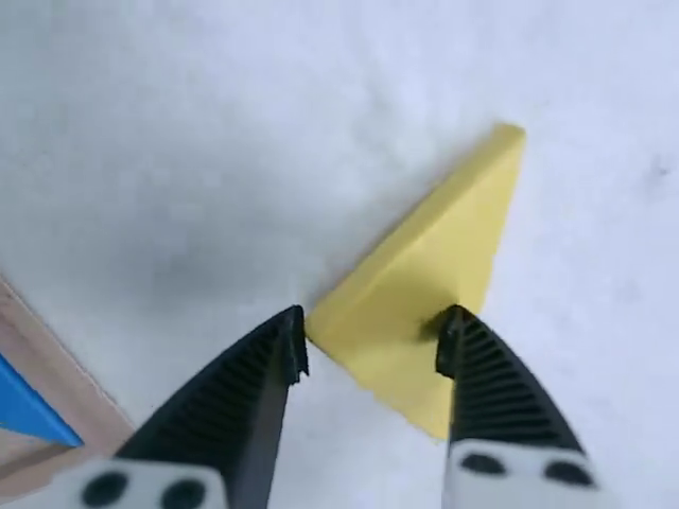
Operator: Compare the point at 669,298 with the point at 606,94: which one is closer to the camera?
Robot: point at 606,94
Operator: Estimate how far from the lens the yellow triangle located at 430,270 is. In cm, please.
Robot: 13.2
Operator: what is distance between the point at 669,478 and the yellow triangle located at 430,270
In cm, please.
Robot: 13.3
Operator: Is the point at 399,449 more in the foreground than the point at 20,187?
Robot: no
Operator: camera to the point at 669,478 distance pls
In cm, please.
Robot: 17.6
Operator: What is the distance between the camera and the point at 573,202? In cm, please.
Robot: 12.9
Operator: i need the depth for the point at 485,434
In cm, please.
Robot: 8.5
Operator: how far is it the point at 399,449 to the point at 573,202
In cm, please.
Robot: 10.8
